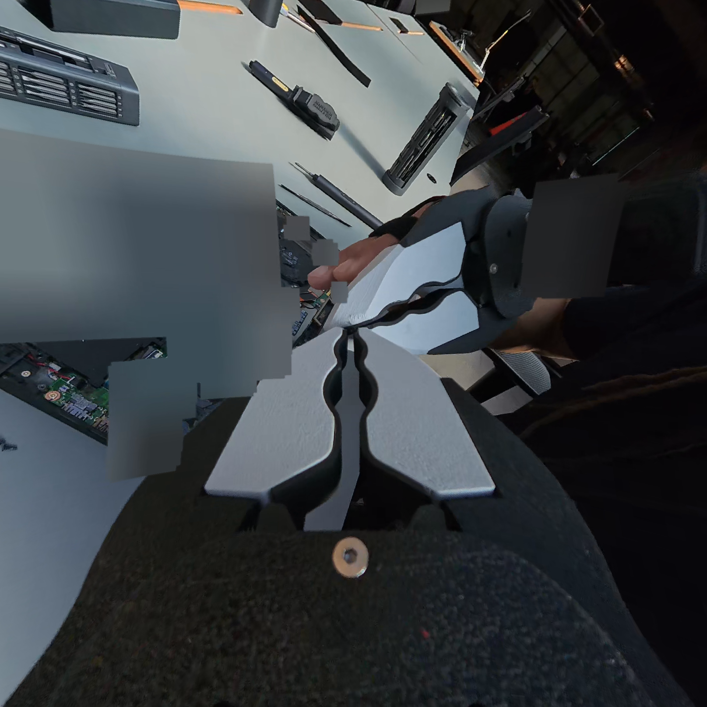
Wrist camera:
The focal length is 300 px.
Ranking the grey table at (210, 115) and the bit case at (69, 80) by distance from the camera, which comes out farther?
The grey table
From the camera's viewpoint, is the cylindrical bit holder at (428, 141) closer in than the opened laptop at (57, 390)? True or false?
False
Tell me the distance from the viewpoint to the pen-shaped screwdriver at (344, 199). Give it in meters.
About 0.475 m
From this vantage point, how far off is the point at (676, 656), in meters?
About 0.160 m
